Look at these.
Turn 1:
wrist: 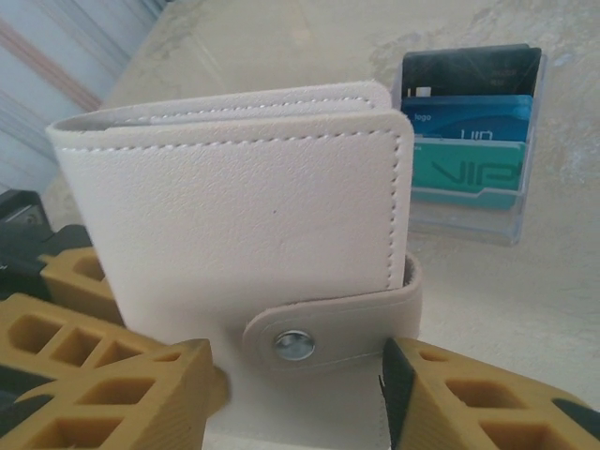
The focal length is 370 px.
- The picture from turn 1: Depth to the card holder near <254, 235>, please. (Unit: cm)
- 8.1 cm
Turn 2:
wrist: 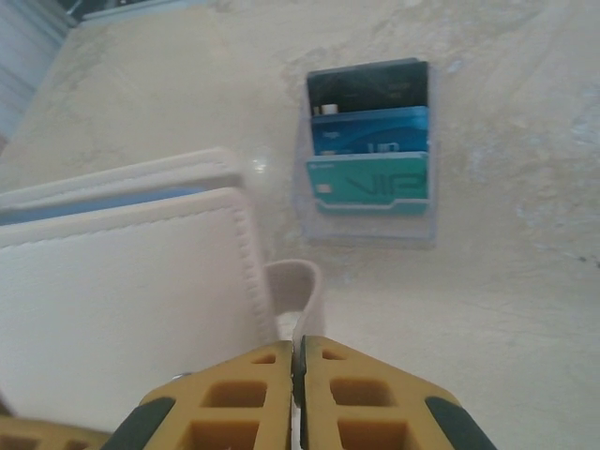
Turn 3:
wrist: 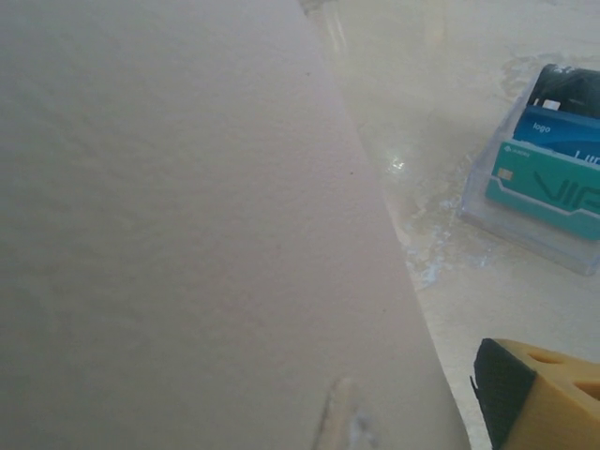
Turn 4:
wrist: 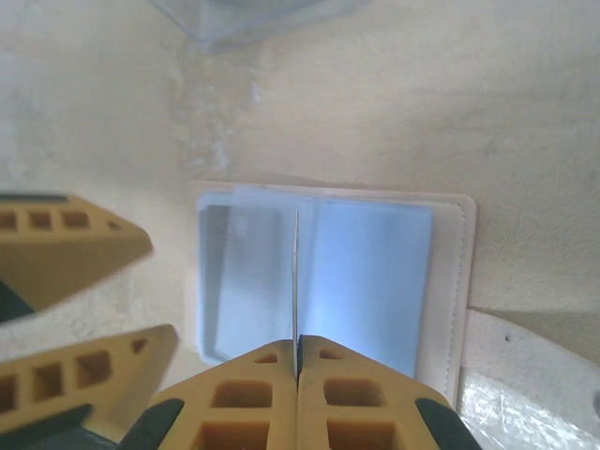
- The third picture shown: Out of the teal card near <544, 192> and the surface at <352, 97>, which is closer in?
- the teal card near <544, 192>
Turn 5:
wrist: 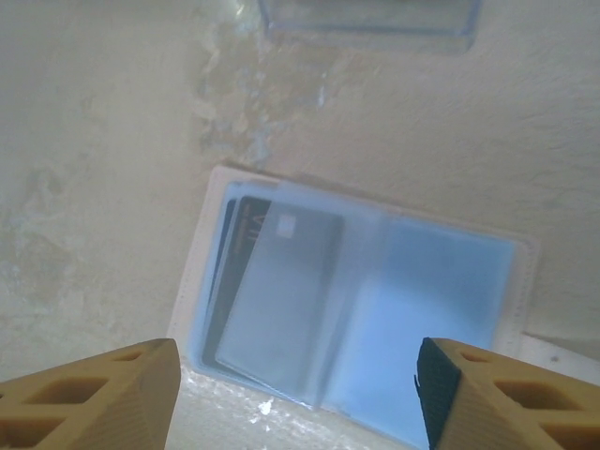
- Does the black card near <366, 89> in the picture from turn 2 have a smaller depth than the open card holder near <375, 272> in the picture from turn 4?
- nope
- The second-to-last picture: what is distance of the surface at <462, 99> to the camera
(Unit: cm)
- 13.3 cm
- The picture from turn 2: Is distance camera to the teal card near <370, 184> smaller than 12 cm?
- nope
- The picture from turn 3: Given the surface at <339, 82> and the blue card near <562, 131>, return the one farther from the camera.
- the surface at <339, 82>
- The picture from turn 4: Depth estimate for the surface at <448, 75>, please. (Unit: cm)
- 13.5 cm
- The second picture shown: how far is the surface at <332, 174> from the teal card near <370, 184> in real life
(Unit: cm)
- 3.0 cm
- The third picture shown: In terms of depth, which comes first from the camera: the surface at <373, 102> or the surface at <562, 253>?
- the surface at <562, 253>
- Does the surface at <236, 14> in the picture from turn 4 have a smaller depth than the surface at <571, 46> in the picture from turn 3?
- yep
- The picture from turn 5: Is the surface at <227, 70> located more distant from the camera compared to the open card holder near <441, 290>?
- yep
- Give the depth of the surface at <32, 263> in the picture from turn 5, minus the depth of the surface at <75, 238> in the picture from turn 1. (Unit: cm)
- 10.8 cm
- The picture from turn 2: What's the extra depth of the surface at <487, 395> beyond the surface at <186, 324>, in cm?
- 14.0 cm
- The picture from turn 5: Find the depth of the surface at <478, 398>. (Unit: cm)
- 6.5 cm
